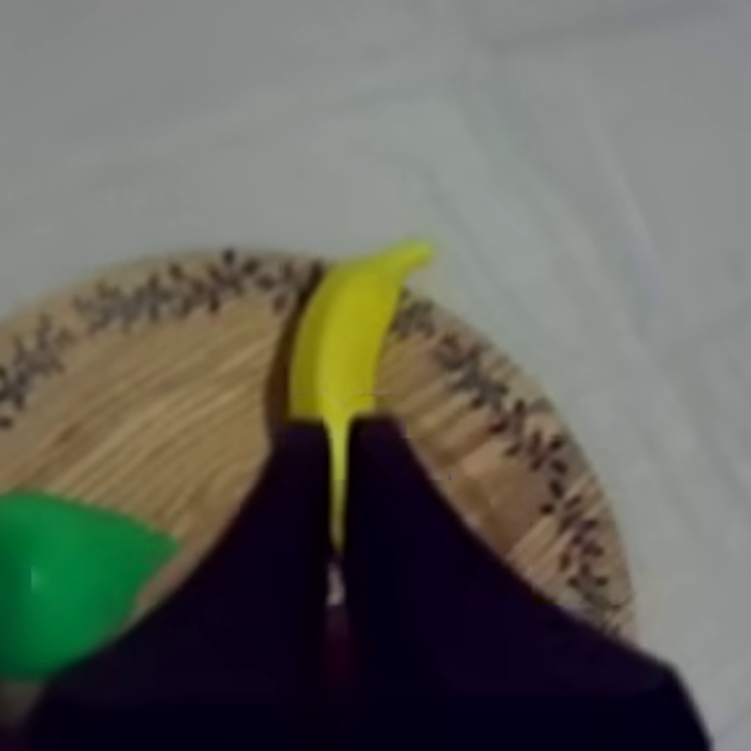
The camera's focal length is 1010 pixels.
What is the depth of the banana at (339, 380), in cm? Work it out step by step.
Real size: about 3.4 cm
Edges: (291, 365), (373, 391)
Size in the image = sqrt((373 - 291)^2 + (391 - 365)^2) = 86 px
Distance = focal length * real size / size in the image = 1010 * 3.4 / 86 = 39.9 cm
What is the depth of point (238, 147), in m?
0.468
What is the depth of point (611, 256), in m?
0.503
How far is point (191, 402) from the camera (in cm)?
40.8
